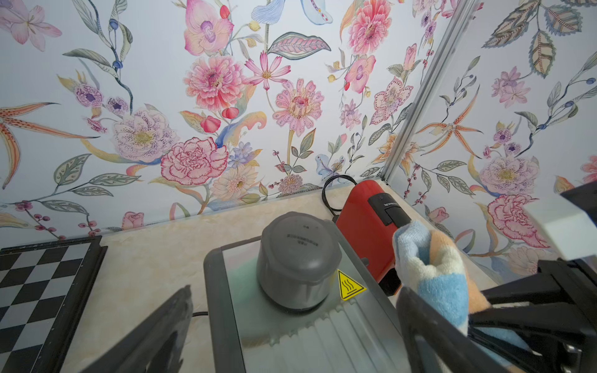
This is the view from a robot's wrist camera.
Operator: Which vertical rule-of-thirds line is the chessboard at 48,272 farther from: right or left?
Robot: Right
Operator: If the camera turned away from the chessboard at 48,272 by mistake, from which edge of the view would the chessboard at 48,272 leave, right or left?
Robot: Left
